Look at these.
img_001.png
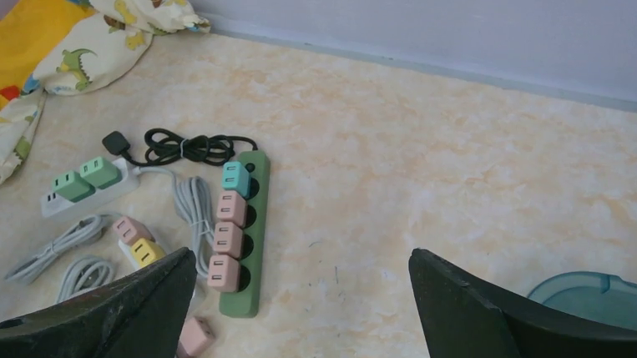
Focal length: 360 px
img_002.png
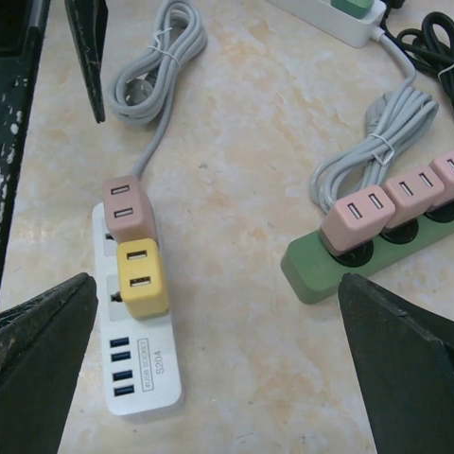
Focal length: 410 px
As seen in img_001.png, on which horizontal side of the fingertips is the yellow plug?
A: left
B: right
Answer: A
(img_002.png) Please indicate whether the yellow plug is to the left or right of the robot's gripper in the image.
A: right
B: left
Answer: B
